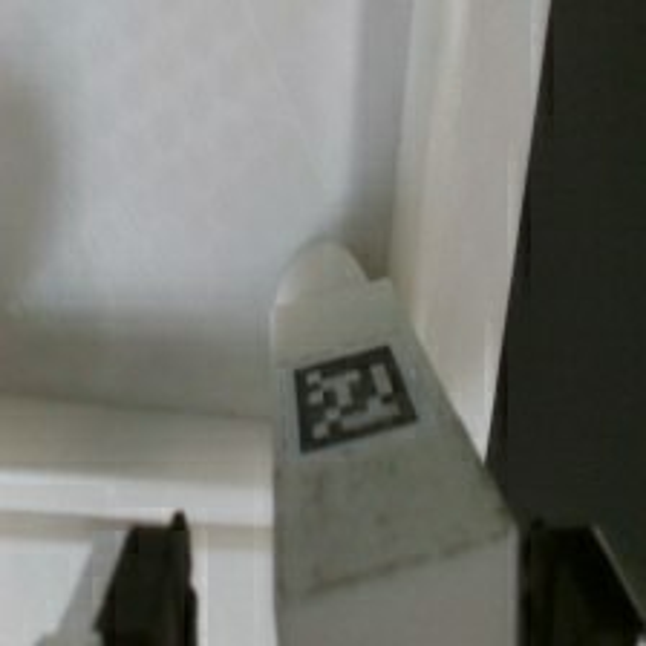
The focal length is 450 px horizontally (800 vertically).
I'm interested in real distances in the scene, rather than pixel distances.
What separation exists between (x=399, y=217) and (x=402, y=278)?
0.039ft

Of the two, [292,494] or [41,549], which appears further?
[41,549]

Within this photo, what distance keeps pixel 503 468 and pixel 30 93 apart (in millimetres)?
164

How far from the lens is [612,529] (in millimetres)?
178

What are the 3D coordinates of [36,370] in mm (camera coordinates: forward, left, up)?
(137, 87, -9)

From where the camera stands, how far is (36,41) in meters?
0.121

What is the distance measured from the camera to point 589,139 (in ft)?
0.485

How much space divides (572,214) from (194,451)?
0.420 feet

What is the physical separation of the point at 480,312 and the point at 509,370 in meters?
0.043

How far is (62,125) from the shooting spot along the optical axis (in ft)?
0.412

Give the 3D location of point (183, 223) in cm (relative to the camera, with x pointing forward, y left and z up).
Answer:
(13.4, 4.3, 1.6)

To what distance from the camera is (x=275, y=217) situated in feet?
0.451

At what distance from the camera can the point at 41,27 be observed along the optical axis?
121 millimetres

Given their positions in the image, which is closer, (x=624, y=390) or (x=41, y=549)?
(x=41, y=549)

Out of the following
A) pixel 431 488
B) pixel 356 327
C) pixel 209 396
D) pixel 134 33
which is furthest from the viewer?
pixel 209 396

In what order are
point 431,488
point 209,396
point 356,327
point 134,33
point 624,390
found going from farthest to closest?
point 624,390, point 209,396, point 134,33, point 356,327, point 431,488

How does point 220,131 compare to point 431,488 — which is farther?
point 220,131

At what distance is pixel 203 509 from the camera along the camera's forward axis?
0.124 m

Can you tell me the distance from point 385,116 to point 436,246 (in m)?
0.031

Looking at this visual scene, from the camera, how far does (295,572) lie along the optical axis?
60mm

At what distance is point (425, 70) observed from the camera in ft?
0.398

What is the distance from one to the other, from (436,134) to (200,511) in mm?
84

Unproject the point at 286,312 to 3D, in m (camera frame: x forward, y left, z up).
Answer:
(0.112, 0.010, 0.001)
